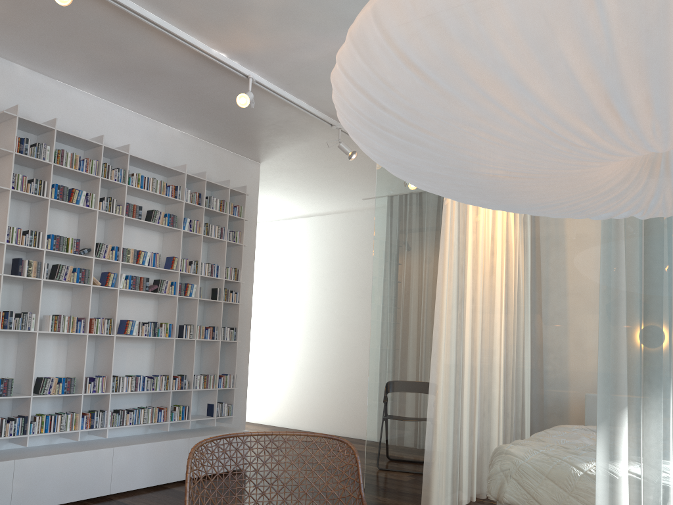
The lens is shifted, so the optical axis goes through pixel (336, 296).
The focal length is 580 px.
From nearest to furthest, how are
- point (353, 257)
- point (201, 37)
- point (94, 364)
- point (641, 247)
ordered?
point (641, 247) < point (201, 37) < point (94, 364) < point (353, 257)

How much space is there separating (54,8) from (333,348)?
4.88 meters

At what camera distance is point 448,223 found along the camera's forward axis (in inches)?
111

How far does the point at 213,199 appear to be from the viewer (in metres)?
4.82

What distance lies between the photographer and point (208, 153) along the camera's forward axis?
5068 mm

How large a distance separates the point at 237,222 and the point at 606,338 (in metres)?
3.50

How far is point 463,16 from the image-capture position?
2.80 ft

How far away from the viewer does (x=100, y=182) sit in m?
4.09

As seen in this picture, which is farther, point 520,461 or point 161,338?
point 161,338

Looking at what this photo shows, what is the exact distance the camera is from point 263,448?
7.37 feet

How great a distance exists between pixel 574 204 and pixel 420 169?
0.43 metres

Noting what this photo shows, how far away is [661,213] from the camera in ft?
5.06

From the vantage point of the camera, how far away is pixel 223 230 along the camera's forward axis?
4.92 meters

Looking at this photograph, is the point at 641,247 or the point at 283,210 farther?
the point at 283,210

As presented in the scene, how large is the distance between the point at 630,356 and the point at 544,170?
1.39 m

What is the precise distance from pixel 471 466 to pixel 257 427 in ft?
16.8

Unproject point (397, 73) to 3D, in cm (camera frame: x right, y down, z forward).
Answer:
(11, -39, 102)

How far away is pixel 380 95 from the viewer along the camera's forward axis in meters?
1.10

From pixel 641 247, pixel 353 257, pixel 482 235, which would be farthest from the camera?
pixel 353 257

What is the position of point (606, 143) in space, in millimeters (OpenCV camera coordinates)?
(493, -278, 1058)

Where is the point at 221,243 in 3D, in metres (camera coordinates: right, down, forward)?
(-0.98, -0.45, 4.94)

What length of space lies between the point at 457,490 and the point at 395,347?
731 mm
